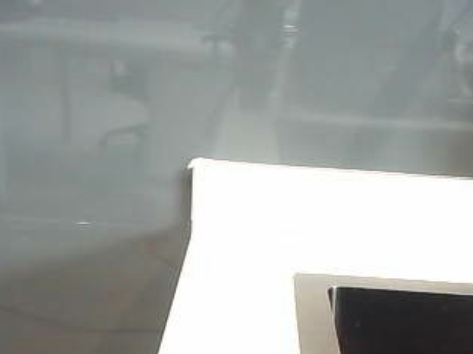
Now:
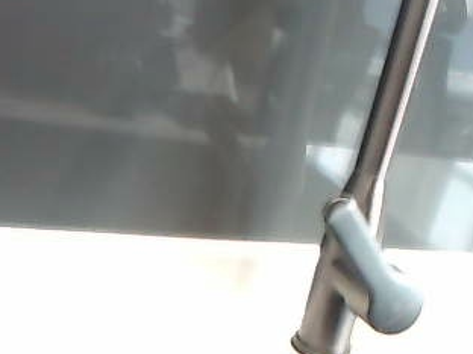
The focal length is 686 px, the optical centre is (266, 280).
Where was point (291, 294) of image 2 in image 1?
out of view
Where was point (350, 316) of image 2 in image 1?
out of view
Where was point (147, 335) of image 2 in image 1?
[421, 255]
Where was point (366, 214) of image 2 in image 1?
out of view
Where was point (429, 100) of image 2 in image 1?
out of view
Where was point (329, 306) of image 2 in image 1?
out of view
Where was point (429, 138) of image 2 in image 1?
out of view
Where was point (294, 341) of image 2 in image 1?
out of view
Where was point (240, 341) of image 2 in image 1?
out of view
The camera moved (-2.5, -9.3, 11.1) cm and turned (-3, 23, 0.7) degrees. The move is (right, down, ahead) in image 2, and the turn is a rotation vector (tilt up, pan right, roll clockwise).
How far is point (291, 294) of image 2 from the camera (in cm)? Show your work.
In image 1: out of view, so can't triangulate
Depth ≈ 57.3 cm
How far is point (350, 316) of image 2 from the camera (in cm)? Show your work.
In image 1: out of view, so can't triangulate
Depth ≈ 49.6 cm
